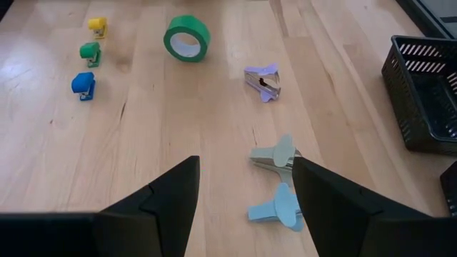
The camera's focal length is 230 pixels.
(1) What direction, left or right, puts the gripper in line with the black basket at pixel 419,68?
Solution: right
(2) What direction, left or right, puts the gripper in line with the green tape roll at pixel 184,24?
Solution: left
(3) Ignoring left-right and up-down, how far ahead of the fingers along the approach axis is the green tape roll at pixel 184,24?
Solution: ~23.1 cm
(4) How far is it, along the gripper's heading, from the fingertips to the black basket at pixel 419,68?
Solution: ~24.1 cm
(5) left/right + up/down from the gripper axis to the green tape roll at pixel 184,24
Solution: left 6.6 cm; up 7.6 cm
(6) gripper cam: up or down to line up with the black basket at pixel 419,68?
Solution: up
